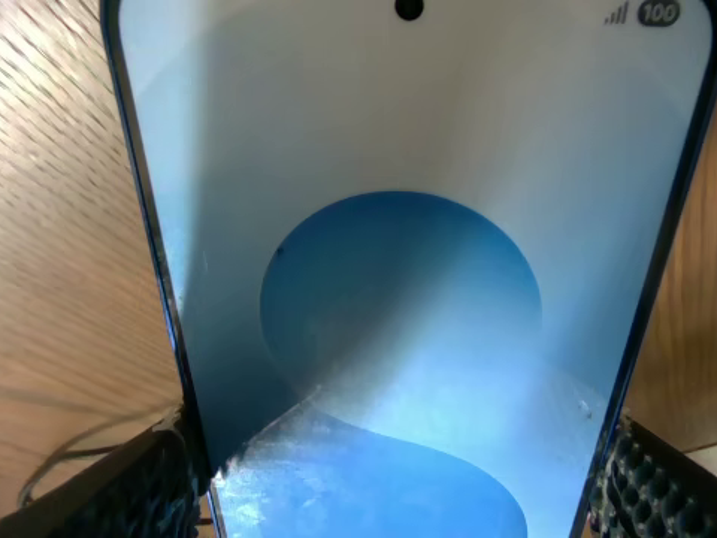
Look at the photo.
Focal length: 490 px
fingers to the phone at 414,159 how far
2.2in.
